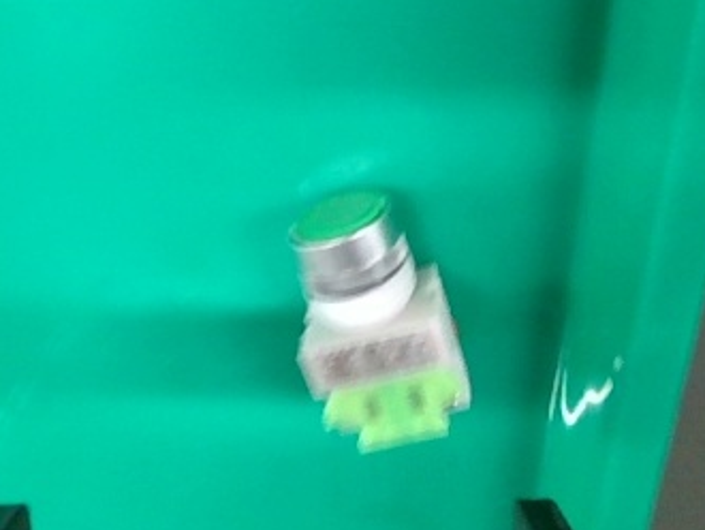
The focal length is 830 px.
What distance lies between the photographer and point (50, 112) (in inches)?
8.59

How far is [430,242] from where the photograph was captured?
0.758ft

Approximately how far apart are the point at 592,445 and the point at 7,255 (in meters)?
0.177

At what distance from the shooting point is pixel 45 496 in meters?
0.283

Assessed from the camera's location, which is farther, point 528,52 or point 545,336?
point 545,336

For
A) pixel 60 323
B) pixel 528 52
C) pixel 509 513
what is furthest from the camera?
pixel 509 513

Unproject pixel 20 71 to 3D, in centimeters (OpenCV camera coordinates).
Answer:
(-8.7, -5.1, 21.3)

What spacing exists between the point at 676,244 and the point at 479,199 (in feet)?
0.169

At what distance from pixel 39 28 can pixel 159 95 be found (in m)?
0.034

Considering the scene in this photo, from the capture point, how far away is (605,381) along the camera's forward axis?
8.85 inches

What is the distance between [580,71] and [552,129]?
0.63 inches

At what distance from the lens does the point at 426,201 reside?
0.225m

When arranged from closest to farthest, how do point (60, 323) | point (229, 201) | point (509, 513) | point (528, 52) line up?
1. point (528, 52)
2. point (229, 201)
3. point (60, 323)
4. point (509, 513)

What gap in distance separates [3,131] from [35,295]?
51 millimetres

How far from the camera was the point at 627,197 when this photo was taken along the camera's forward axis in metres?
0.203

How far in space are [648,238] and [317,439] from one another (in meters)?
0.122

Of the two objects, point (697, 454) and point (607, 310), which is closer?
point (607, 310)

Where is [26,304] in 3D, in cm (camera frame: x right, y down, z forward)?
(-9.8, 1.2, 24.7)

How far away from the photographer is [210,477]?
275 mm

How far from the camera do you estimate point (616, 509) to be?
23.6 cm

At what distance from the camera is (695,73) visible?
0.585 ft

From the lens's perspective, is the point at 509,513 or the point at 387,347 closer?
the point at 387,347

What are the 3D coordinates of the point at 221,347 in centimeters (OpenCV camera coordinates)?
(-4.0, 2.5, 25.0)
